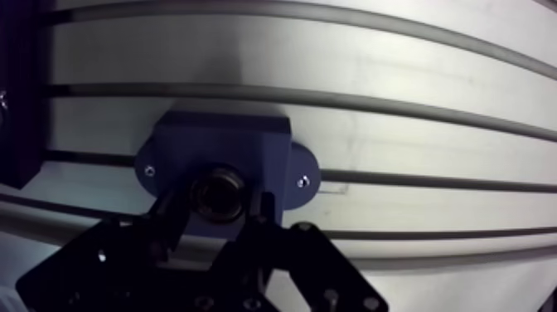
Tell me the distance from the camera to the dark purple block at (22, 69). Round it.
Approximately 15 centimetres
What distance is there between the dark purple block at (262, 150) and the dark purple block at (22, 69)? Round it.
Approximately 17 centimetres
